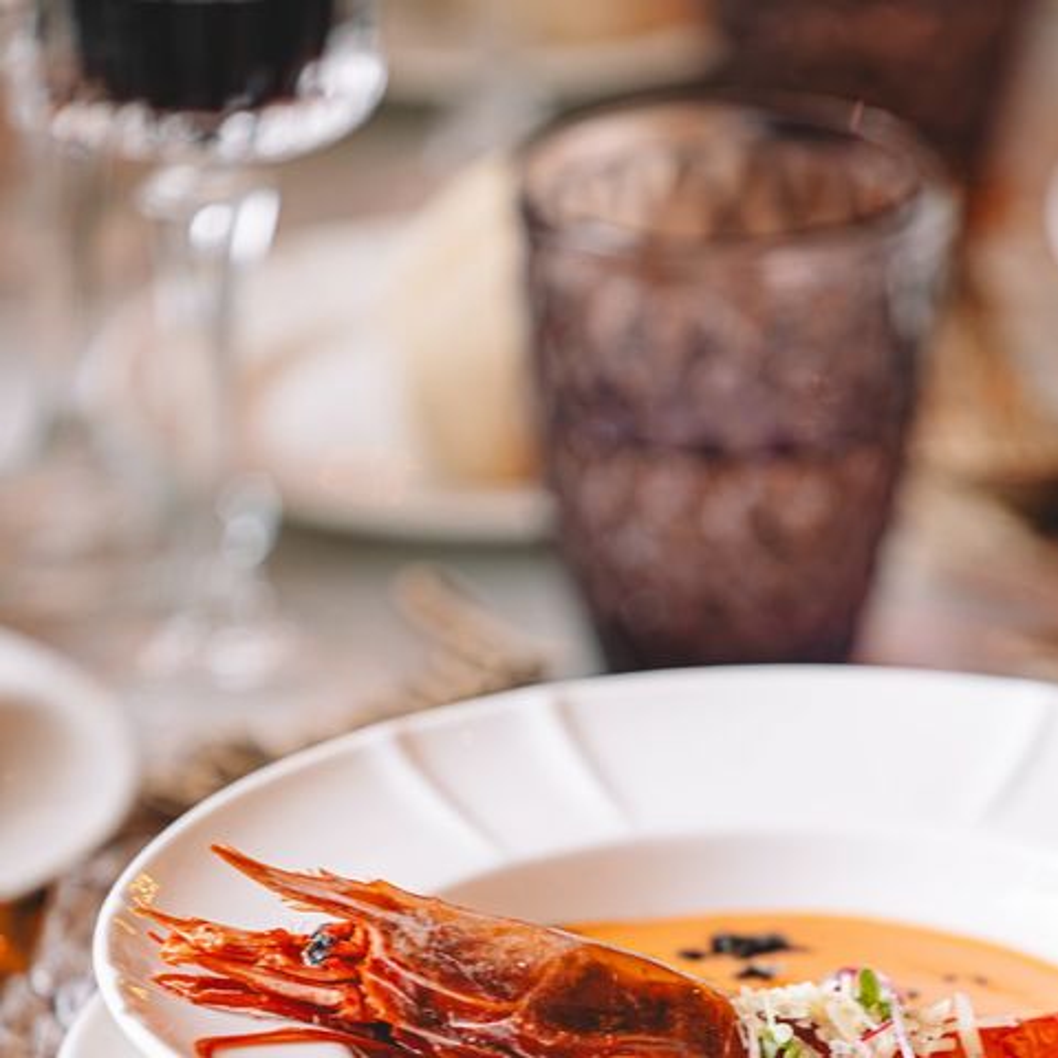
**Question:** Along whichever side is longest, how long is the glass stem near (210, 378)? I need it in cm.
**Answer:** 9.6

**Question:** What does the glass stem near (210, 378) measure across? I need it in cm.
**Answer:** 1.5

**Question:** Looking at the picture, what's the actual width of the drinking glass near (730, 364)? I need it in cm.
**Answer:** 7.4

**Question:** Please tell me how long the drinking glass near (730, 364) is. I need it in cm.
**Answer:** 11.0

